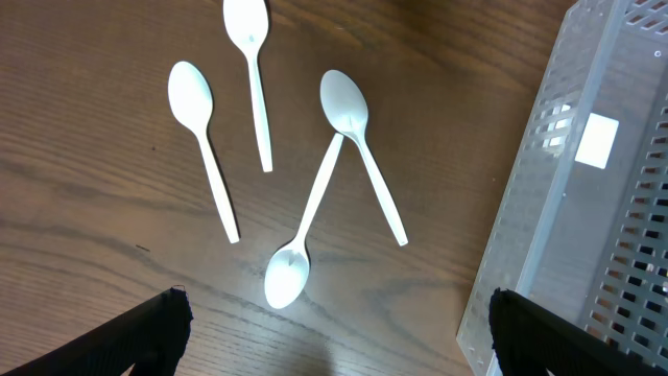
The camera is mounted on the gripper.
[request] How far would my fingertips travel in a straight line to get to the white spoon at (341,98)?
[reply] 233 mm, roughly.
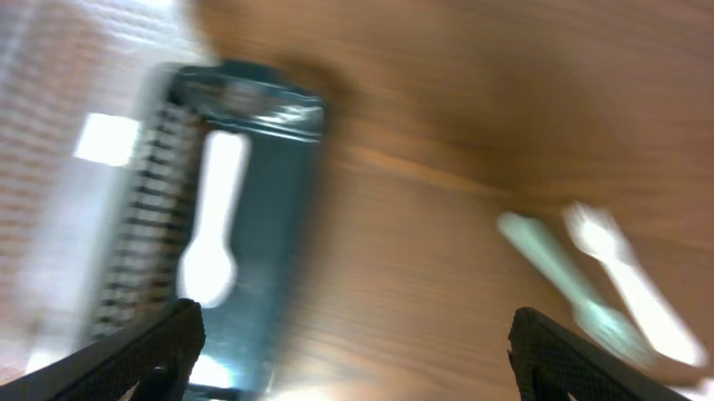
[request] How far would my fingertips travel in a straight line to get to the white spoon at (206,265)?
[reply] 274 mm, roughly.
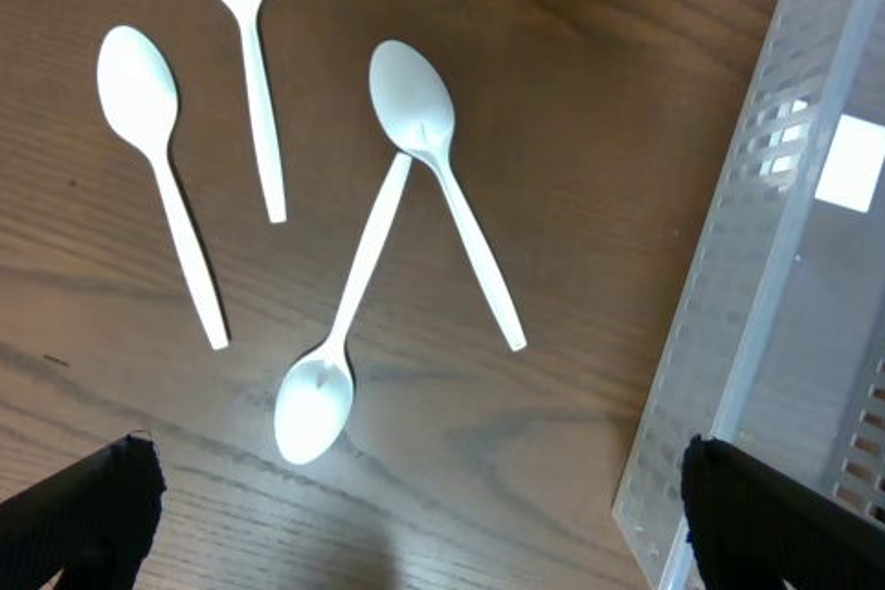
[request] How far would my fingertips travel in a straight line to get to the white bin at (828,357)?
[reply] 305 mm, roughly.
